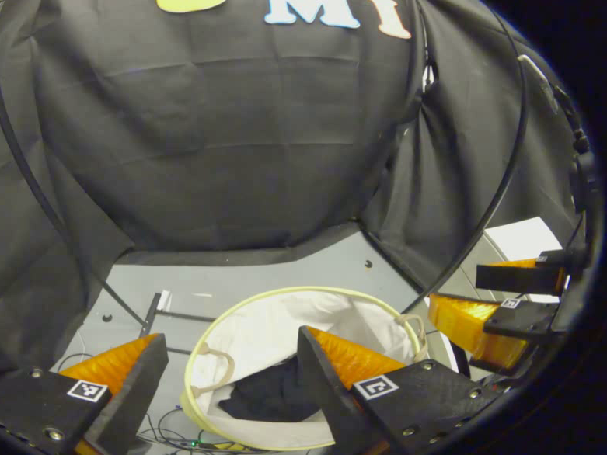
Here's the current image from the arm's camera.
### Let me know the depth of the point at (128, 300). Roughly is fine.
about 85 cm

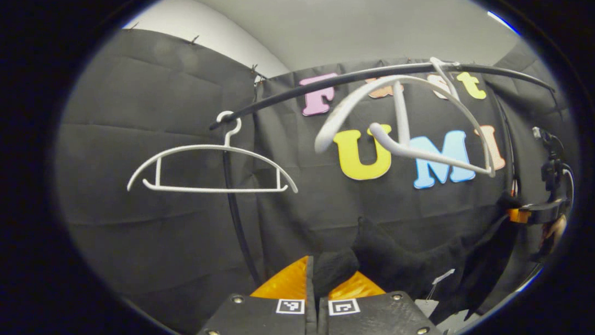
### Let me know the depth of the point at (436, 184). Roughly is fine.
about 71 cm

